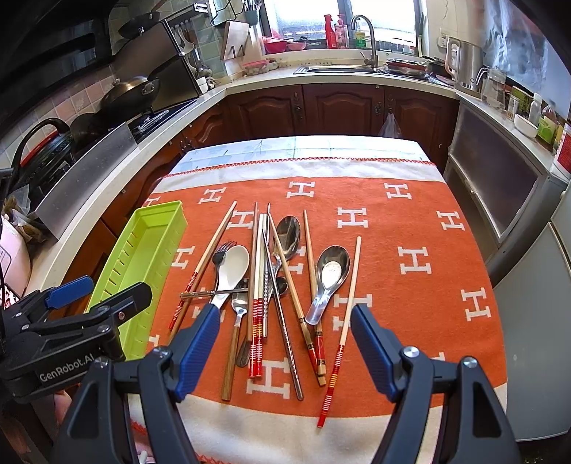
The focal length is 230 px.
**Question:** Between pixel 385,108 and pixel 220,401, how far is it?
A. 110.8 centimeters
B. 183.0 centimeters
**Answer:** A

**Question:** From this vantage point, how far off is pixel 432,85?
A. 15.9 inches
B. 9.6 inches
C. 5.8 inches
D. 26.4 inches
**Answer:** D

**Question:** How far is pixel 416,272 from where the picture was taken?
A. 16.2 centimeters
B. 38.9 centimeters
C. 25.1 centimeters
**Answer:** C

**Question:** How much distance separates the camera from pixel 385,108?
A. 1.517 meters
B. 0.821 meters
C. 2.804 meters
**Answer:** B

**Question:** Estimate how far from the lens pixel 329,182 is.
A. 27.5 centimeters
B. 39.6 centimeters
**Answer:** B

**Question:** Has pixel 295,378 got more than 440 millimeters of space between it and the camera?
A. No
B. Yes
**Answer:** A

